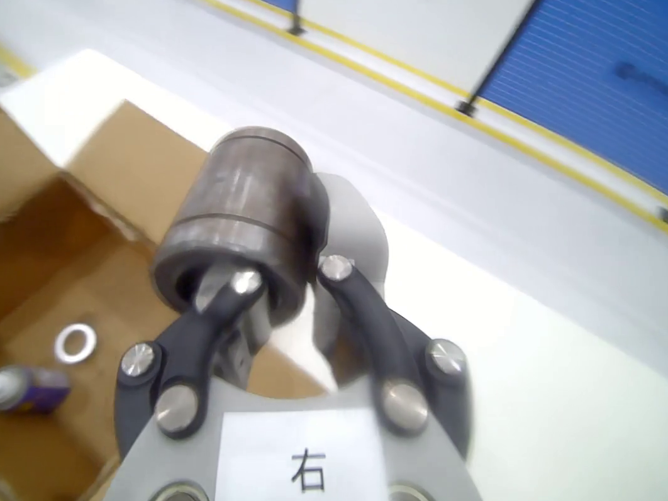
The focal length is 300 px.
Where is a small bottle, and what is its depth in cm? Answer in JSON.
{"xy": [14, 387], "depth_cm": 30.1}
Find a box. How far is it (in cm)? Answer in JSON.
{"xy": [19, 246], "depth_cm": 38.6}
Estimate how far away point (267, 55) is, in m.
2.244
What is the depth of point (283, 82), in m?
2.077
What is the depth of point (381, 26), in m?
2.126
